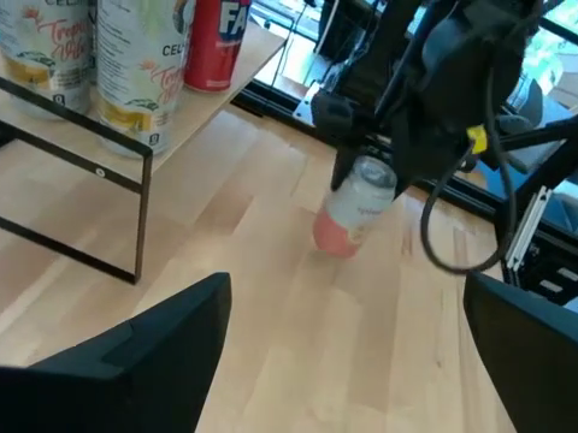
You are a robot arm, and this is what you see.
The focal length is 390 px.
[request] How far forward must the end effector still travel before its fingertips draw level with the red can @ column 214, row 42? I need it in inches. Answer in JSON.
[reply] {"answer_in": 12.4}
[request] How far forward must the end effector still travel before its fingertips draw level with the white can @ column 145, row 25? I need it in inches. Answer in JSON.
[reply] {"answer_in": 6.8}
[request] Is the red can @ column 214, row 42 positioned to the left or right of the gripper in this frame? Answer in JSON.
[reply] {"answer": "left"}
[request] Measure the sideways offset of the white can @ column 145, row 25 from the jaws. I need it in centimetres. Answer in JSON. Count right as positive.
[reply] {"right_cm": -11.4}
